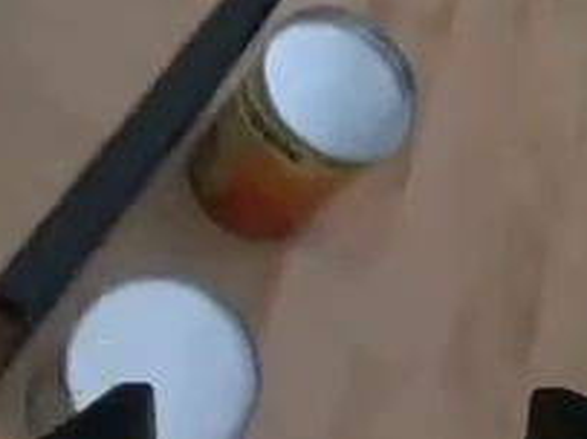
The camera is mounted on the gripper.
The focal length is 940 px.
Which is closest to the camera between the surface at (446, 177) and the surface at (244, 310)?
The surface at (244, 310).
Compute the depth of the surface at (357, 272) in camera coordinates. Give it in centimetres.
46 cm.
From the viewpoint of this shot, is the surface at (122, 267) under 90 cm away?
Yes.
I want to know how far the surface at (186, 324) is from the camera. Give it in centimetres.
32 cm.
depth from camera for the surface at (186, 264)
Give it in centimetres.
43 cm.
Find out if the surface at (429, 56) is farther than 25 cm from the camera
Yes.
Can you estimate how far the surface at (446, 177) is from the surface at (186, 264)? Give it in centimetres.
16 cm.
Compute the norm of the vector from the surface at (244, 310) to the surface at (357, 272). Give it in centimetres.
6 cm.
